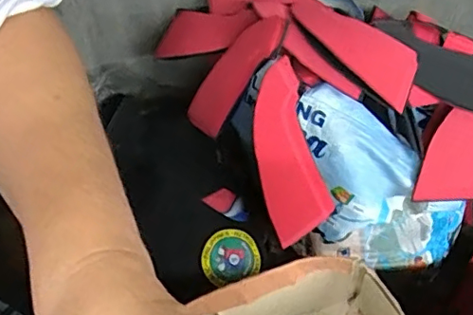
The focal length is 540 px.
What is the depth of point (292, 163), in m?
0.557
